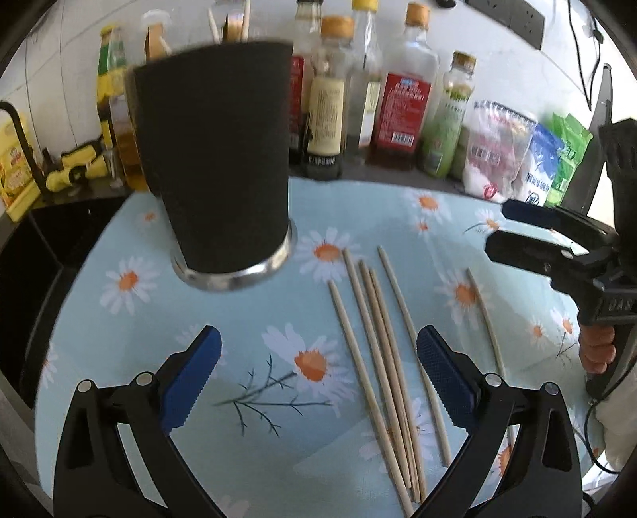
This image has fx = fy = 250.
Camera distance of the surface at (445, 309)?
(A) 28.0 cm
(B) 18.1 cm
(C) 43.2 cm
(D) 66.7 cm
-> (B)
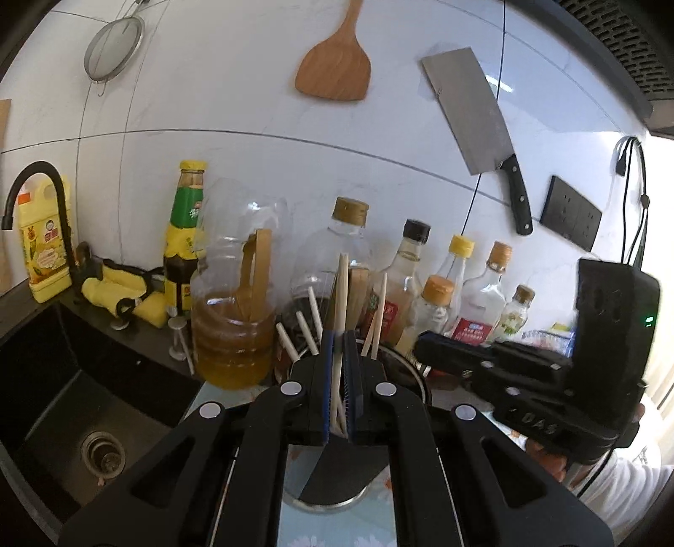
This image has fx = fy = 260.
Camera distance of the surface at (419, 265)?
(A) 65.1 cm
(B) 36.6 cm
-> (B)
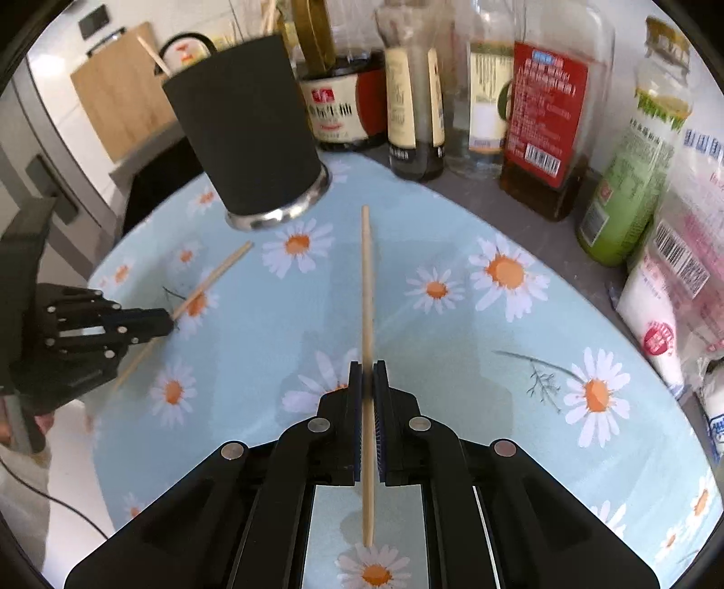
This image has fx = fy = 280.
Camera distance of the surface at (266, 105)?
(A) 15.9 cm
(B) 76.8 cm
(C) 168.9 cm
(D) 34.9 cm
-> (A)
